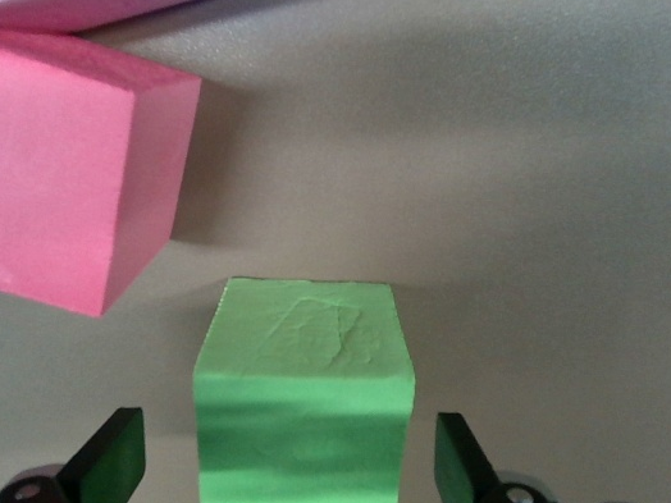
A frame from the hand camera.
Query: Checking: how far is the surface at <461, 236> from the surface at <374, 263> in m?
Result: 0.033 meters.
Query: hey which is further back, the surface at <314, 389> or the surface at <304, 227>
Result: The surface at <304, 227>.
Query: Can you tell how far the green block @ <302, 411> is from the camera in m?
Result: 0.133 meters.
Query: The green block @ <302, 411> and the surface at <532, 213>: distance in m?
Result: 0.107 meters.
